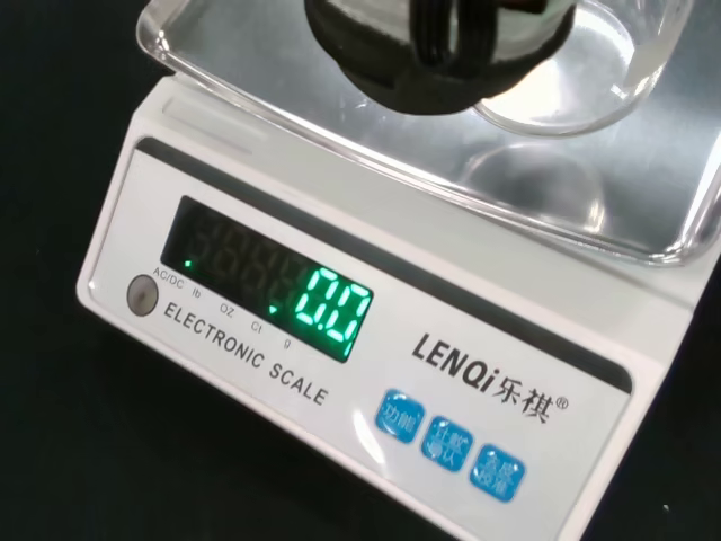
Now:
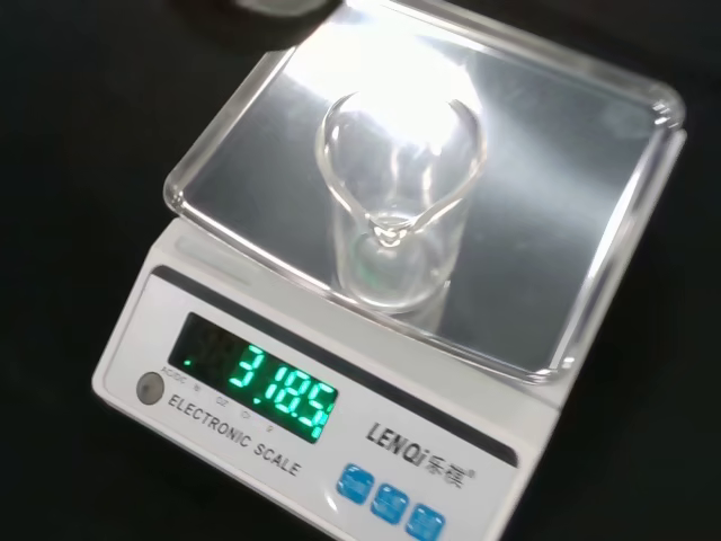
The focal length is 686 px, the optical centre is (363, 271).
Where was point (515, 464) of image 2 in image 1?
[627, 389]
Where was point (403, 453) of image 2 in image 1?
[463, 375]
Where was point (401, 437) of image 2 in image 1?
[460, 353]
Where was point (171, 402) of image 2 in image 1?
[168, 313]
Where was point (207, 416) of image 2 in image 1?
[211, 329]
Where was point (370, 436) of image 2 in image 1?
[417, 352]
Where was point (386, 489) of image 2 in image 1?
[442, 424]
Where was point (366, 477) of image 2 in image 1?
[414, 407]
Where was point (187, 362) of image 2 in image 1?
[187, 263]
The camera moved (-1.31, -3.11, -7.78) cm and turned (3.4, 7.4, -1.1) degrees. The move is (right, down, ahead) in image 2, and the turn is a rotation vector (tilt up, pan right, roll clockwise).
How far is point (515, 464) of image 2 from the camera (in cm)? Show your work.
Same point in image 1: (627, 389)
Lens distortion: small
Without the rotation = (627, 389) rotated by (-3.4, -7.4, 1.1) degrees = (529, 430)
Disparity in y = 430 - 464 = -34 px
Pixels from centre = 430 - 271 = 159 px
Depth = (focal length * move down - pixels from centre * move ahead) / disparity = (686 * (-3.11) - 159 * (-7.78)) / (-34) = (-2133.46 - (-1237.02)) / (-34) = -896.44 / (-34) = 26.4 cm
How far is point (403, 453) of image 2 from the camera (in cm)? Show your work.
Same point in image 1: (463, 375)
Lens distortion: small
Without the rotation = (463, 375) rotated by (-3.4, -7.4, 1.1) degrees = (372, 417)
Disparity in y = 417 - 453 = -36 px
Pixels from centre = 417 - 271 = 146 px
Depth = (focal length * move down - pixels from centre * move ahead) / disparity = (686 * (-3.11) - 146 * (-7.78)) / (-36) = (-2133.46 - (-1135.88)) / (-36) = -997.58 / (-36) = 27.7 cm
